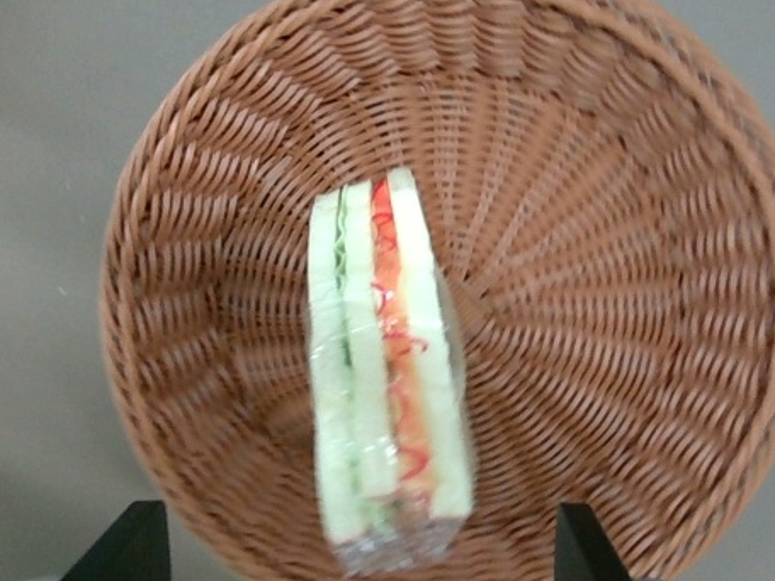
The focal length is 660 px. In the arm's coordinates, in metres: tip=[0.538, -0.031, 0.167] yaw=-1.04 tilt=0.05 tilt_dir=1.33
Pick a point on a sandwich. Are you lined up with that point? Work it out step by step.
Sandwich: pixel (386, 364)
Where the gripper would land: (383, 444)
Offset right in the picture ~ -0.001 m
Offset up in the picture ~ 0.022 m
Picture right, in the arm's axes = (cos(yaw), sin(yaw)) = (cos(-1.04), sin(-1.04)) = (0.506, -0.862)
Picture up, in the arm's axes = (-sin(yaw), cos(yaw)) = (0.862, 0.506)
Move = offset right * picture right + offset up * picture up = -0.001 * (0.506, -0.862) + 0.022 * (0.862, 0.506) = (0.018, 0.012) m
New position = tip + move = (0.538, -0.031) + (0.018, 0.012) = (0.556, -0.019) m
Distance to move = sqrt(0.018**2 + 0.012**2) = 0.022 m
Lined up (within 0.02 m)? 0.022 >= 0.02, so no
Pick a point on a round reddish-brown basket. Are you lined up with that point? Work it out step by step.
Round reddish-brown basket: pixel (633, 226)
Where the gripper would land: (383, 444)
Offset right in the picture ~ 0.106 m
Offset up in the picture ~ 0.069 m
Picture right, in the arm's axes = (cos(yaw), sin(yaw)) = (cos(-1.04), sin(-1.04)) = (0.506, -0.862)
Picture up, in the arm's axes = (-sin(yaw), cos(yaw)) = (0.862, 0.506)
Move = offset right * picture right + offset up * picture up = 0.106 * (0.506, -0.862) + 0.069 * (0.862, 0.506) = (0.113, -0.056) m
New position = tip + move = (0.538, -0.031) + (0.113, -0.056) = (0.651, -0.087) m
Distance to move = sqrt(0.113**2 + (-0.056)**2) = 0.126 m
Lined up (within 0.02 m)? 0.126 >= 0.02, so no
